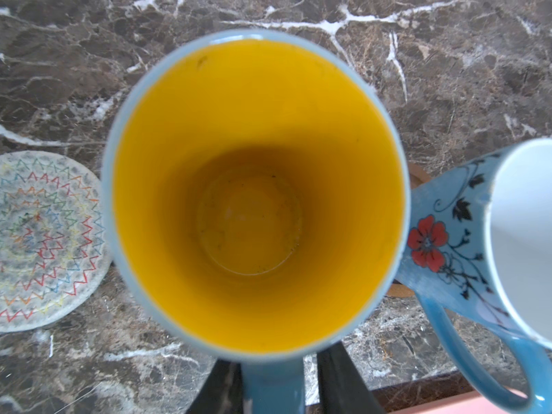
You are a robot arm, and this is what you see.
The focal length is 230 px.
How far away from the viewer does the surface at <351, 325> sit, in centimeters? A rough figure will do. Roughly 6 cm.
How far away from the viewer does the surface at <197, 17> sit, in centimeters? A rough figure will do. Roughly 20 cm.
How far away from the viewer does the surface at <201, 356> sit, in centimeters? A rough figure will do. Roughly 17 cm.
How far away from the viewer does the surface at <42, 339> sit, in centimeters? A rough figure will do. Roughly 15 cm.
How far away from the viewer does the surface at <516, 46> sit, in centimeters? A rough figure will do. Roughly 26 cm.
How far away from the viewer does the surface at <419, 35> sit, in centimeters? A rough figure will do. Roughly 24 cm.
